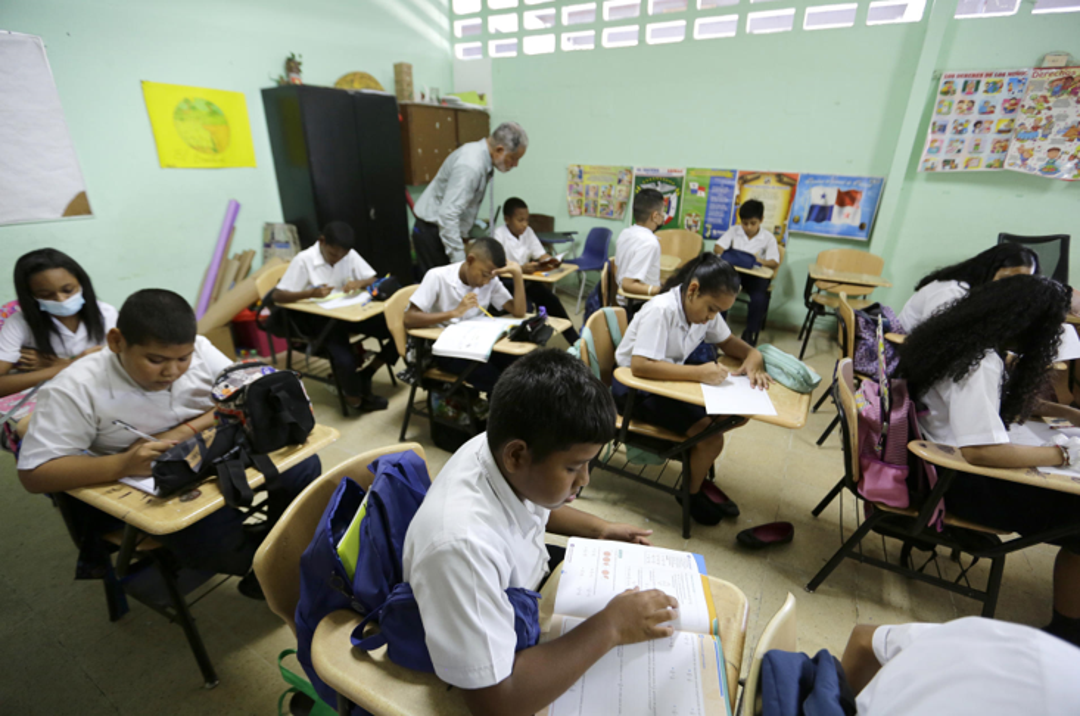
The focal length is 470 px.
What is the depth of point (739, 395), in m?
1.754
